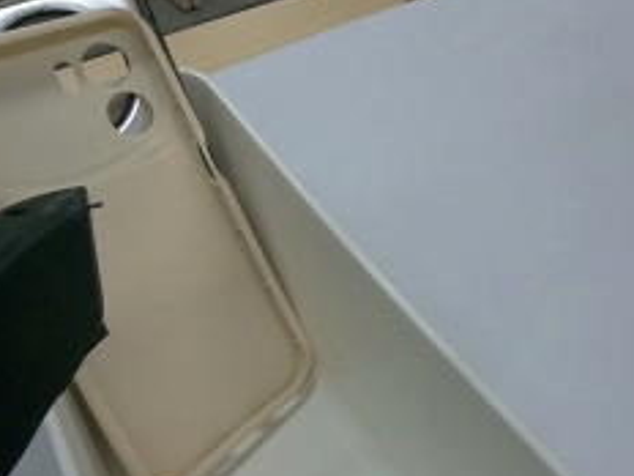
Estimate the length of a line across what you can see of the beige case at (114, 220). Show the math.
True size ≈ 17.3 cm
Endpoints: (20, 30), (232, 456)
Apparent size = √((232 − 20)² + (456 − 30)²) = 476 px
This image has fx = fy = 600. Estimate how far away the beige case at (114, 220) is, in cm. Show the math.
Depth = focal length × true size ÷ apparent size = 600 × 17.3 ÷ 476 = 21.8 cm
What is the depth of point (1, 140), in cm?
20.3
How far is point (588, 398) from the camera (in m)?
0.251
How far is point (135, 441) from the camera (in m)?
0.209
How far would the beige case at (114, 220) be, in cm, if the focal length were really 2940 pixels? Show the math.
Depth = focal length × true size ÷ apparent size = 2940 × 17.3 ÷ 476 = 106.9 cm
